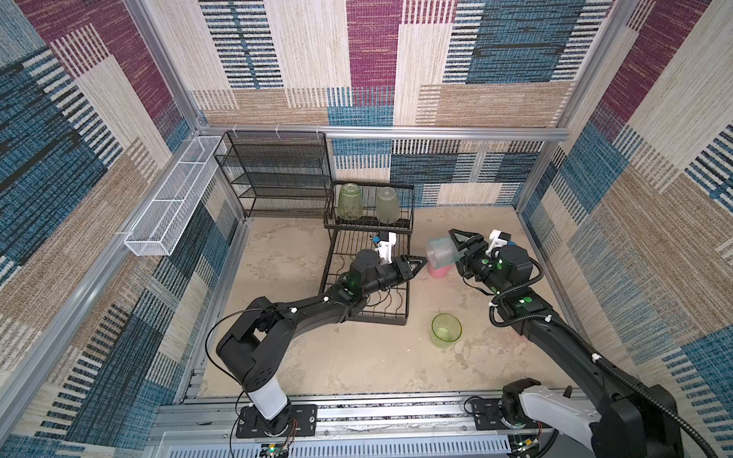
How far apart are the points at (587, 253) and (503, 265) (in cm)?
48.5
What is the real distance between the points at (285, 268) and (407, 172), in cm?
59.8
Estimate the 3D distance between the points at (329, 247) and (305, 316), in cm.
48.6
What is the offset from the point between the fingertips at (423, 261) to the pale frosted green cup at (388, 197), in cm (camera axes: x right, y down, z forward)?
-9.4, -18.5, 5.2
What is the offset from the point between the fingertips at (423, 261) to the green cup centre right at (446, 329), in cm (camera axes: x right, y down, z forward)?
9.0, 21.6, 9.1
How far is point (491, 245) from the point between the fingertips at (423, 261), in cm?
18.1
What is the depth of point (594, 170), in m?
0.854
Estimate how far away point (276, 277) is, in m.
1.031
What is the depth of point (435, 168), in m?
1.132
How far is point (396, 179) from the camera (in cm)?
116.5
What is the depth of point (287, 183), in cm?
116.4
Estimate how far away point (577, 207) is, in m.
0.931
